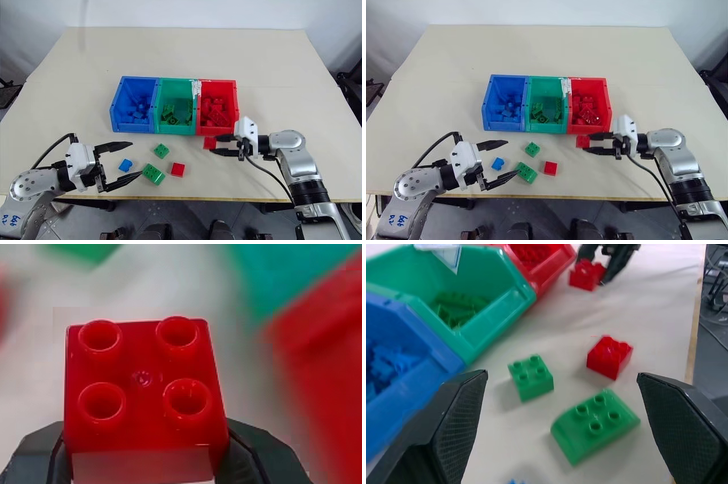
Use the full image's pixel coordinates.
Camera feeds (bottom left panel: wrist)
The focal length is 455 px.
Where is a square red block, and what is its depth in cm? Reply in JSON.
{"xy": [146, 403], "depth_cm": 8.9}
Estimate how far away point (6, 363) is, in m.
0.175
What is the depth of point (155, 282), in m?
0.207
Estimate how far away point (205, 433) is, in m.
0.085
